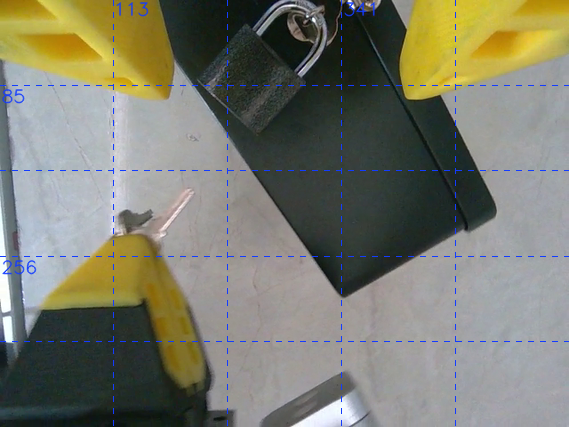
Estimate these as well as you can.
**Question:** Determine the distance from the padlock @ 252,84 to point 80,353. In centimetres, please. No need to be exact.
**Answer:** Estimated: 11 cm.

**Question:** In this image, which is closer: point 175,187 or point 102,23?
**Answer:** Point 102,23.

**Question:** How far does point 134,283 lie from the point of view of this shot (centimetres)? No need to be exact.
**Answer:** The camera is 12 cm from point 134,283.

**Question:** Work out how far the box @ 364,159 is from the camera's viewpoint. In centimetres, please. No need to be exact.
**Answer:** Looks like 15 cm.

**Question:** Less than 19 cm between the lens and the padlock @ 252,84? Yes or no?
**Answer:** yes

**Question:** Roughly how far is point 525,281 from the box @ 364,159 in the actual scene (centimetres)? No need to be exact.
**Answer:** They're about 32 cm apart.

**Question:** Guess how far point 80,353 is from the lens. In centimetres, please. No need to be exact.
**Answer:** Somewhere near 11 cm.

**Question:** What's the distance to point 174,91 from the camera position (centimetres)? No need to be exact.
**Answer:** Point 174,91 sits about 31 cm away.

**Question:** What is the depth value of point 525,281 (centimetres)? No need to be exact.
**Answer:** It's 37 cm away.

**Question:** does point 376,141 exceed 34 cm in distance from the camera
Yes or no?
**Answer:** no

